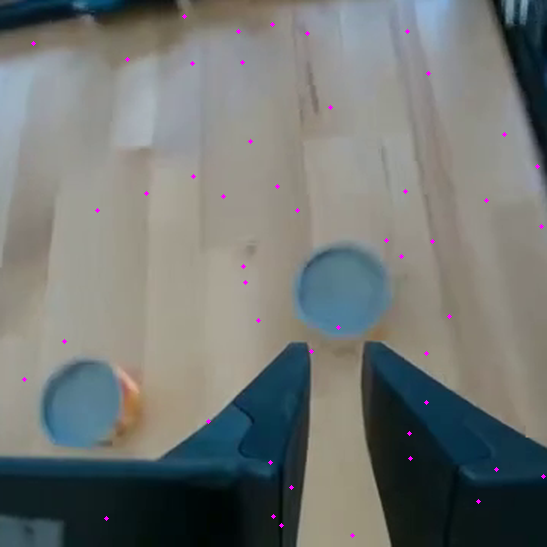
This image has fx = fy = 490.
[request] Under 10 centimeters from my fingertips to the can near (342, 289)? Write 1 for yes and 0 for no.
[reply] 0
